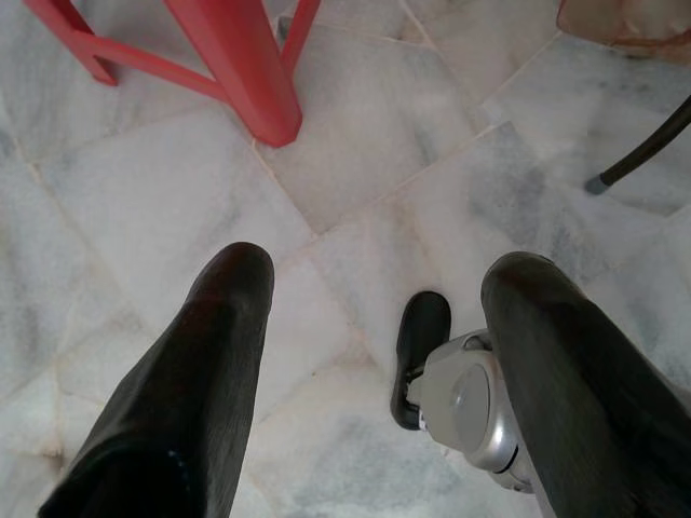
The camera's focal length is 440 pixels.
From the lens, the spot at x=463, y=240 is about 0.64 meters away.
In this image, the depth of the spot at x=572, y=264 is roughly 0.64 meters.
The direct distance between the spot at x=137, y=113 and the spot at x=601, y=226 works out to 0.72 meters.
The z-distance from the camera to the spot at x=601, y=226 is 0.64 meters.
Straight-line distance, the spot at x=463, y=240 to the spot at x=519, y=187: 0.12 meters.
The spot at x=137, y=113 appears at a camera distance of 0.66 meters.
